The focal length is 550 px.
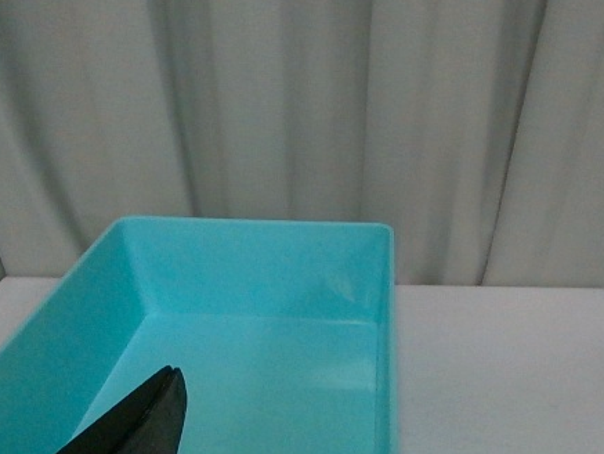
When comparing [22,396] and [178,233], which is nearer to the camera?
[22,396]

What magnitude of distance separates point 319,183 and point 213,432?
23.5 centimetres

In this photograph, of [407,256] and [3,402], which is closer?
[3,402]

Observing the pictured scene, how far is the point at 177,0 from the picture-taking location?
44.3cm

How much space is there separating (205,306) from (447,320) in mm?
228

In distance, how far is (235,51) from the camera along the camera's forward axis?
446 millimetres

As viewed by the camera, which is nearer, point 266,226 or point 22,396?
point 22,396

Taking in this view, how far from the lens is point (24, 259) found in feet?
1.931

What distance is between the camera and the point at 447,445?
15.12 inches

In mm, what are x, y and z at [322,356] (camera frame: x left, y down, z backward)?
(-18, 111, -470)

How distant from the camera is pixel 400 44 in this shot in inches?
16.90

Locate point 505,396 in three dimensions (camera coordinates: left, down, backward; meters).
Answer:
(-0.162, 0.135, -0.422)

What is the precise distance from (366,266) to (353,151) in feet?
0.338

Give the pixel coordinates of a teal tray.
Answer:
[253, 247]

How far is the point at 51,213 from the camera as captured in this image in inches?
21.41

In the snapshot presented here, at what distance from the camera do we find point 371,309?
50.3 cm

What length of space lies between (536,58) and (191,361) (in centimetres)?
37.4

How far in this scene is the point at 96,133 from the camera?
0.501 m
